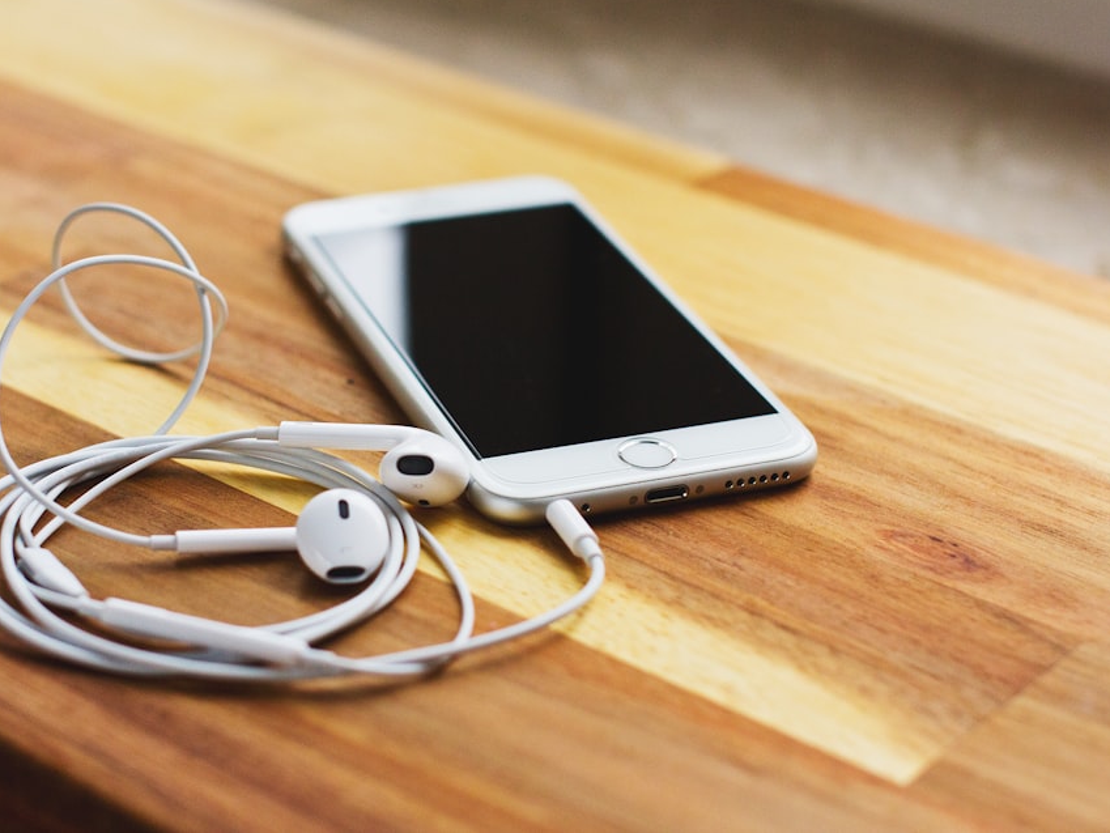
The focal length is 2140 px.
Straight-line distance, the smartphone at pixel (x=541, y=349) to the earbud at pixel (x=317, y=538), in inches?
Close to 3.4in.
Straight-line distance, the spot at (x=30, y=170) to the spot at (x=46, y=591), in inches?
Close to 7.3in.
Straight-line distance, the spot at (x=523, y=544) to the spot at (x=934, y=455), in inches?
Close to 3.6in.
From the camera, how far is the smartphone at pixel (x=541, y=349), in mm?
Maybe 450mm.
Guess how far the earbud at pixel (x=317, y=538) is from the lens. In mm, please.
Around 383mm.
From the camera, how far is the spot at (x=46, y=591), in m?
The spot at (x=46, y=591) sits about 0.376m away.
